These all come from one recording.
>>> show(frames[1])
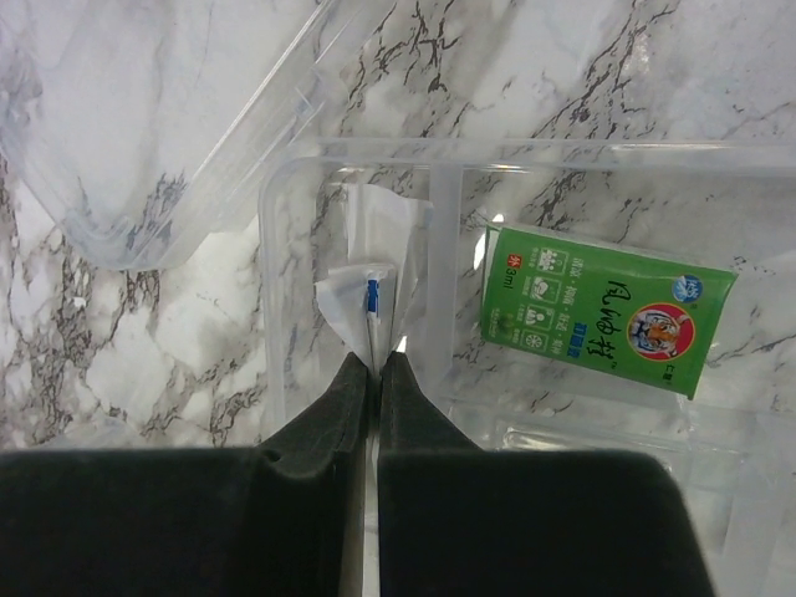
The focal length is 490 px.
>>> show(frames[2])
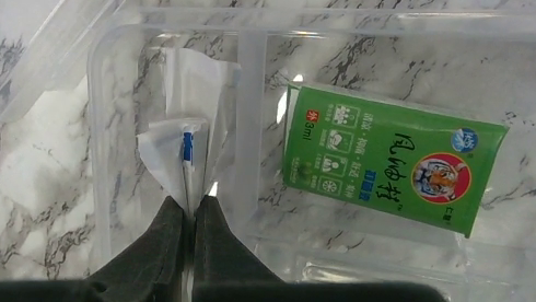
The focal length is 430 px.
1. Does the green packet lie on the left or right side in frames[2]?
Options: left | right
right
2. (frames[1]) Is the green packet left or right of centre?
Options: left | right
right
